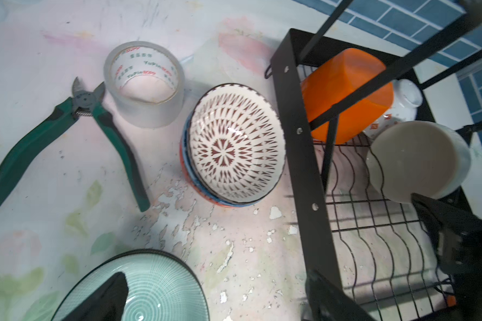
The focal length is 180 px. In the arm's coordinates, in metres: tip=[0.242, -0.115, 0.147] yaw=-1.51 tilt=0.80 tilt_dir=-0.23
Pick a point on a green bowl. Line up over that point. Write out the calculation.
Green bowl: pixel (166, 296)
Going straight down, the gripper lands at: (179, 252)
Offset right in the image ≈ -0.017 m
Offset up in the image ≈ -0.029 m
Image right, in the arm's axes = (cos(yaw), sin(yaw)) = (cos(-1.51), sin(-1.51)) = (0.061, -0.998)
Image up, in the arm's axes = (-sin(yaw), cos(yaw)) = (0.998, 0.061)
Move = offset right × image right + offset up × image up = -0.017 × (0.061, -0.998) + (-0.029) × (0.998, 0.061) = (-0.030, 0.015) m
New position = tip + move = (0.242, -0.115) + (-0.030, 0.015) = (0.212, -0.100) m
Distance to move = √((-0.030)² + 0.015²) = 0.034 m
Lined up before moving (within 0.02 m)? 0.034 ≥ 0.02, so no
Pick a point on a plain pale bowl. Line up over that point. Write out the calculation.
Plain pale bowl: pixel (421, 157)
Going straight down, the gripper lands at: (179, 252)
Offset right in the image ≈ 0.334 m
Offset up in the image ≈ 0.118 m
Image right, in the arm's axes = (cos(yaw), sin(yaw)) = (cos(-1.51), sin(-1.51)) = (0.061, -0.998)
Image up, in the arm's axes = (-sin(yaw), cos(yaw)) = (0.998, 0.061)
Move = offset right × image right + offset up × image up = 0.334 × (0.061, -0.998) + 0.118 × (0.998, 0.061) = (0.138, -0.326) m
New position = tip + move = (0.242, -0.115) + (0.138, -0.326) = (0.380, -0.441) m
Distance to move = √(0.138² + (-0.326)²) = 0.354 m
Lined up before moving (within 0.02 m)? 0.354 ≥ 0.02, so no
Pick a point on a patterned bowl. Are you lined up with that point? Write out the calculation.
Patterned bowl: pixel (234, 136)
Going straight down, the gripper lands at: (179, 252)
Offset right in the image ≈ 0.057 m
Offset up in the image ≈ 0.130 m
Image right, in the arm's axes = (cos(yaw), sin(yaw)) = (cos(-1.51), sin(-1.51)) = (0.061, -0.998)
Image up, in the arm's axes = (-sin(yaw), cos(yaw)) = (0.998, 0.061)
Move = offset right × image right + offset up × image up = 0.057 × (0.061, -0.998) + 0.130 × (0.998, 0.061) = (0.133, -0.049) m
New position = tip + move = (0.242, -0.115) + (0.133, -0.049) = (0.375, -0.164) m
Distance to move = √(0.133² + (-0.049)²) = 0.142 m
Lined up (within 0.02 m)? 0.142 ≥ 0.02, so no
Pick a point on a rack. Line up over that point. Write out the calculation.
Rack: pixel (383, 269)
Going straight down, the gripper lands at: (179, 252)
Offset right in the image ≈ 0.327 m
Offset up in the image ≈ -0.034 m
Image right, in the arm's axes = (cos(yaw), sin(yaw)) = (cos(-1.51), sin(-1.51)) = (0.061, -0.998)
Image up, in the arm's axes = (-sin(yaw), cos(yaw)) = (0.998, 0.061)
Move = offset right × image right + offset up × image up = 0.327 × (0.061, -0.998) + (-0.034) × (0.998, 0.061) = (-0.014, -0.328) m
New position = tip + move = (0.242, -0.115) + (-0.014, -0.328) = (0.228, -0.443) m
Distance to move = √((-0.014)² + (-0.328)²) = 0.328 m
Lined up before moving (within 0.02 m)? 0.328 ≥ 0.02, so no
